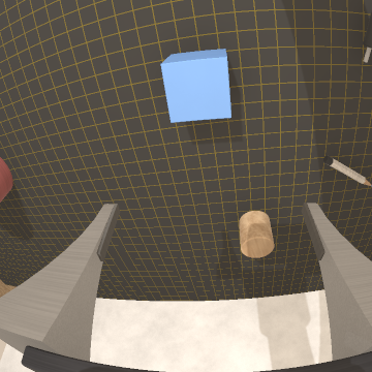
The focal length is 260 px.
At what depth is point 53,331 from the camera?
0.164 ft

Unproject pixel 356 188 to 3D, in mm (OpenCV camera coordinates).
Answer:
(218, 3, 287)

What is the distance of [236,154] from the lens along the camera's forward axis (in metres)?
0.279

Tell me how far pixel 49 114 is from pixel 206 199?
0.216 metres

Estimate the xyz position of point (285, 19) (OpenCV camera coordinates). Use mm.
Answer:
(85, -148, 188)

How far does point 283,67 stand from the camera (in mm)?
216

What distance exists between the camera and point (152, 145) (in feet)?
0.929

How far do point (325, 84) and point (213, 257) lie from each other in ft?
0.950

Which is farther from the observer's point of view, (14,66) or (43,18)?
(14,66)

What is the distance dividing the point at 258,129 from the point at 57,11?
9.49 inches

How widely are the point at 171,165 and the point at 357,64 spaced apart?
0.753 feet

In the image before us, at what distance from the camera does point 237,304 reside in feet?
1.837

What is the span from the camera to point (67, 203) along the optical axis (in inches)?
13.91

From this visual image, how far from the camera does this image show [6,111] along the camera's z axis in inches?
10.69

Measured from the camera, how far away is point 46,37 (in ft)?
0.707
